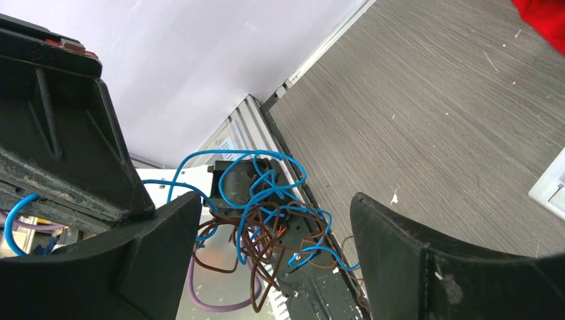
> Depth of point 130,297 from the viewer in cm? Format: JSON
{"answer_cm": 8.1}
> Point 432,185: more than 50 centimetres from the lens or not? Format: JSON
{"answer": false}
> how far away is point 117,79 from point 432,185
Answer in cm. Format: JSON
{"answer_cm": 57.1}
> the depth at point 227,241 in cm? Format: JSON
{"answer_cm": 55.1}
